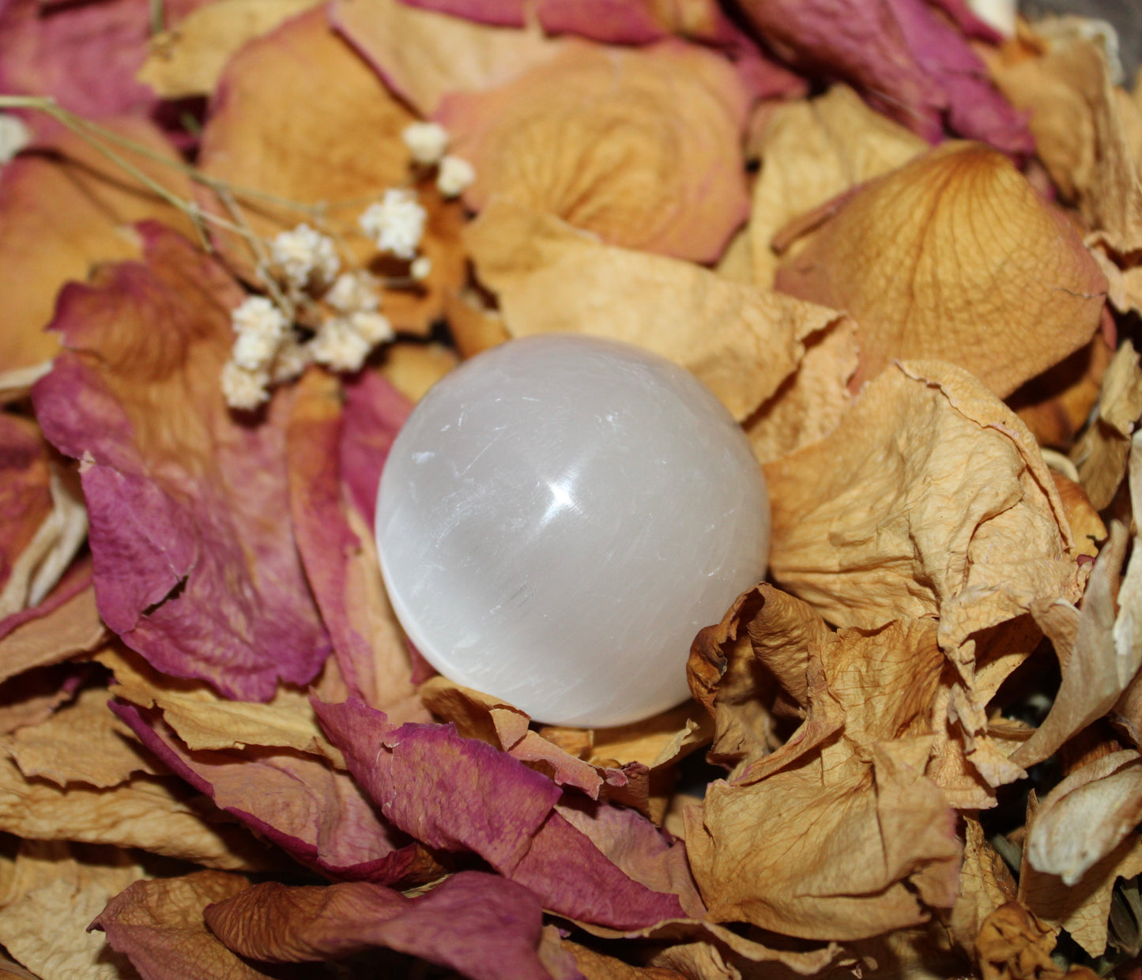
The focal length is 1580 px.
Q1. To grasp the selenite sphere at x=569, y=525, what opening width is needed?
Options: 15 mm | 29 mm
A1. 29 mm

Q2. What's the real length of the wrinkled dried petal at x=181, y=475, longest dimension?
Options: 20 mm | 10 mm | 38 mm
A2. 38 mm

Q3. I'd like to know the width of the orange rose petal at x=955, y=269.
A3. 24 mm

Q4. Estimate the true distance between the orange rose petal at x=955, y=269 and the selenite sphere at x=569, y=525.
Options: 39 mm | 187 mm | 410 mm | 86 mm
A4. 39 mm

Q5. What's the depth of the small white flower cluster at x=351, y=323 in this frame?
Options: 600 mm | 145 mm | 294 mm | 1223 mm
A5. 145 mm

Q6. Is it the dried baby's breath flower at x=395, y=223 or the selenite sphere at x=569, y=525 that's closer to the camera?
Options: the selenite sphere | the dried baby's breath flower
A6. the selenite sphere

